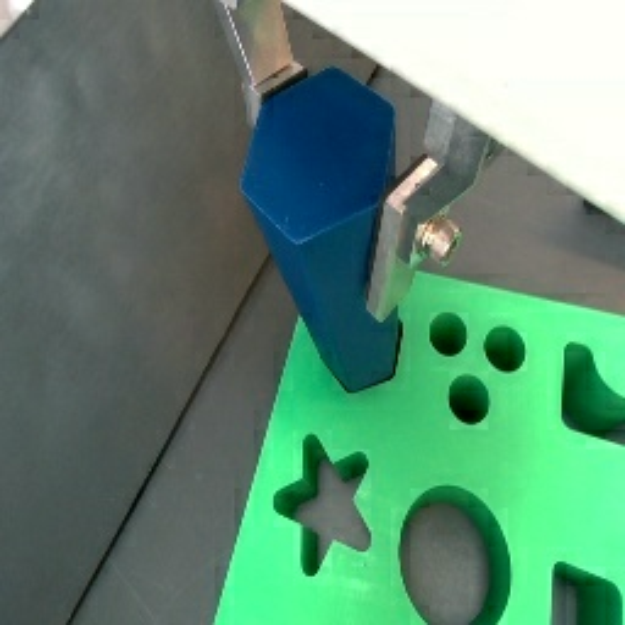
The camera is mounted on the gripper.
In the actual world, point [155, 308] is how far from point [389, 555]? 207 millimeters
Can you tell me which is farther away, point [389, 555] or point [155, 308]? Point [155, 308]
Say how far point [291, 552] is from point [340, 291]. 119 millimeters
